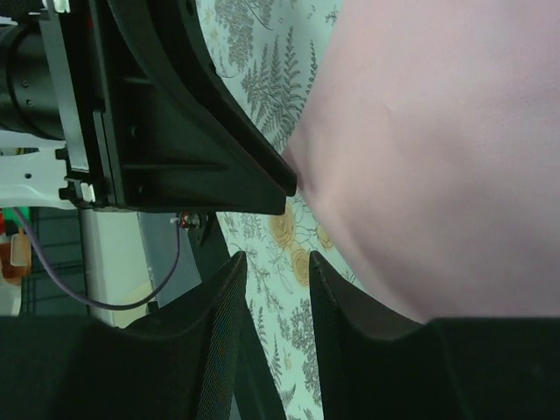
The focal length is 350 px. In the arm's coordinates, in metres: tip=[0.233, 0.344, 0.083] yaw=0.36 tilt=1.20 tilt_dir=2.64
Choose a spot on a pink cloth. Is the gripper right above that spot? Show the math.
Pink cloth: pixel (423, 152)
Going straight down, the gripper lands at: (380, 244)
Error right in the picture ≈ 0.032 m
Error up in the picture ≈ 0.046 m
Picture right, in the arm's axes = (cos(yaw), sin(yaw)) = (cos(0.36), sin(0.36)) = (0.936, 0.352)
Picture up, in the arm's axes = (-sin(yaw), cos(yaw)) = (-0.352, 0.936)
Move = error right × picture right + error up × picture up = 0.032 × (0.936, 0.352) + 0.046 × (-0.352, 0.936) = (0.014, 0.054) m
Target = tip + move = (0.233, 0.344) + (0.014, 0.054) = (0.247, 0.398) m
Length of the move = √(0.014² + 0.054²) = 0.056 m
Lined up (within 0.02 m)? 0.056 ≥ 0.02, so no
